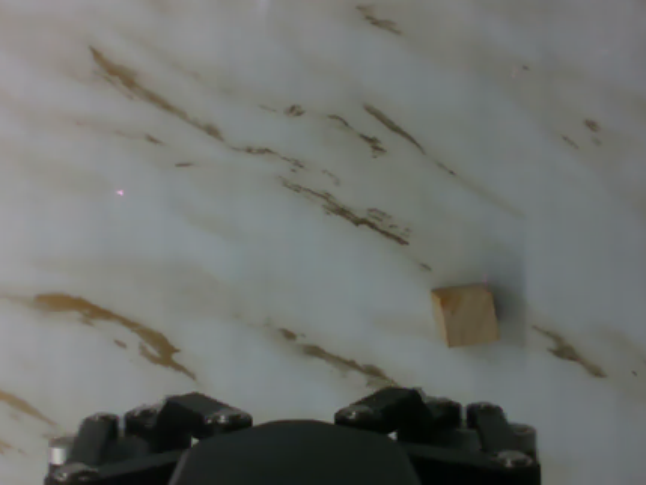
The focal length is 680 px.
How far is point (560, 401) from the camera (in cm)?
42.7
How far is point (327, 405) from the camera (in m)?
0.42
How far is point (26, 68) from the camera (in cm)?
41.5
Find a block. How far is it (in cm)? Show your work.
Pixel: (467, 317)
Opposite edges: (460, 286), (470, 345)
Span in the image = sqrt((470 - 460)^2 + (345 - 286)^2) = 60 px
Real span ≈ 3.5 cm
Depth = focal length * real span / span in the image = 680 * 3.5 / 60 = 39.7 cm
